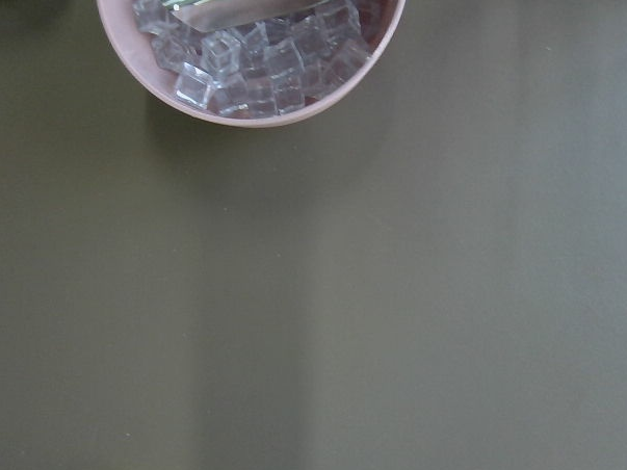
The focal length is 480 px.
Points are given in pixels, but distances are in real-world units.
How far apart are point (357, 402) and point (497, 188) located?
20.1cm

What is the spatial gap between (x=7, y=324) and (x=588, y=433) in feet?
1.56

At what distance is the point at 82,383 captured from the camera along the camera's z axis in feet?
1.31

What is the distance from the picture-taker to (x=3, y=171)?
40.9 centimetres

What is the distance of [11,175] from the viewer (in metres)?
0.41

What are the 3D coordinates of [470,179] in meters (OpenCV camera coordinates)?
(0.123, -0.044, 0.375)

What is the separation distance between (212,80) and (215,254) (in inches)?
5.37

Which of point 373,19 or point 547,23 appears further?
point 547,23

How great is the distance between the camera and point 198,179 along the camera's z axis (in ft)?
1.29

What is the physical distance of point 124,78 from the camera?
1.315 ft

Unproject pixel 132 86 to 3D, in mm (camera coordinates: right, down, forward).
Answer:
(-151, -123, 400)

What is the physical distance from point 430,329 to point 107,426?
0.905ft

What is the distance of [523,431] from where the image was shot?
1.212 feet

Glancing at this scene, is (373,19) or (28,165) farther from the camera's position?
(28,165)

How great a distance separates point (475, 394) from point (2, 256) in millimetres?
405

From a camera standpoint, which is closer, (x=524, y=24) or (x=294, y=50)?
(x=294, y=50)

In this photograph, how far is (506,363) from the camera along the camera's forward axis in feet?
1.22

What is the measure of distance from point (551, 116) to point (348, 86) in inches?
6.98

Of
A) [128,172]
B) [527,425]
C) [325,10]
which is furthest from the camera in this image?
[128,172]

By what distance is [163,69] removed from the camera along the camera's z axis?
1.100ft

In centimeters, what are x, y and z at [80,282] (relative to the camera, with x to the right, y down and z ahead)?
(-19.4, 3.9, 40.2)

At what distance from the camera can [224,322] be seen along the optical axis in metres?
0.39

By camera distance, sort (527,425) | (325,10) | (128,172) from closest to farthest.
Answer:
1. (325,10)
2. (527,425)
3. (128,172)
